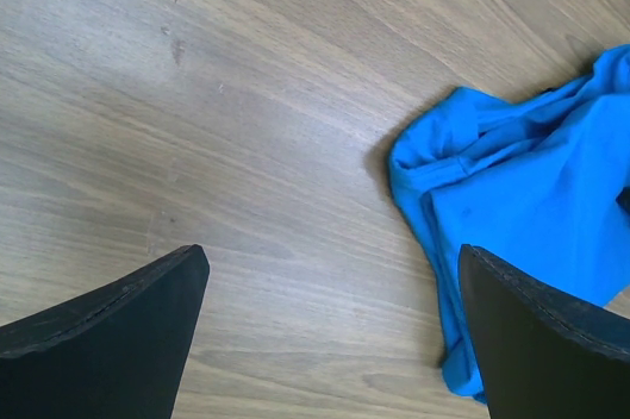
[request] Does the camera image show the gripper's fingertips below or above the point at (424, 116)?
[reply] In the camera image, the gripper's fingertips are below the point at (424, 116).
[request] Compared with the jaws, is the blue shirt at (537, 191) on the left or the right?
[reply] My answer: right.
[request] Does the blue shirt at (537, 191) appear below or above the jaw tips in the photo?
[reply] The blue shirt at (537, 191) appears above the jaw tips in the photo.
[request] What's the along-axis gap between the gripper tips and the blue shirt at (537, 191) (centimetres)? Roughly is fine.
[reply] It's 13 centimetres.
